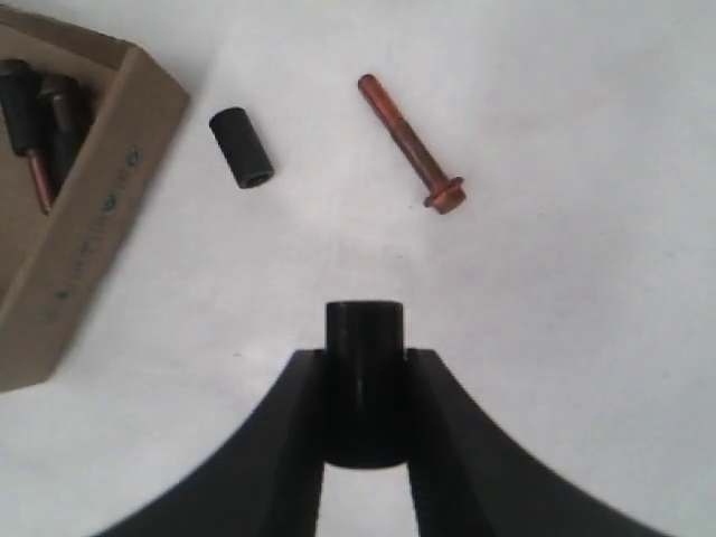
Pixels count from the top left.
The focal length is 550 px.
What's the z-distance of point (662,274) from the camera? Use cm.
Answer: 26.2 cm
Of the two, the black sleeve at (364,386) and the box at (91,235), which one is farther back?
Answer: The box
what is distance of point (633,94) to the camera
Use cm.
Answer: 26.9 cm
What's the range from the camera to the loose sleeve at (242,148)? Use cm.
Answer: 26.2 cm
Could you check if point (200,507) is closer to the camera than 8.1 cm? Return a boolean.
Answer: True
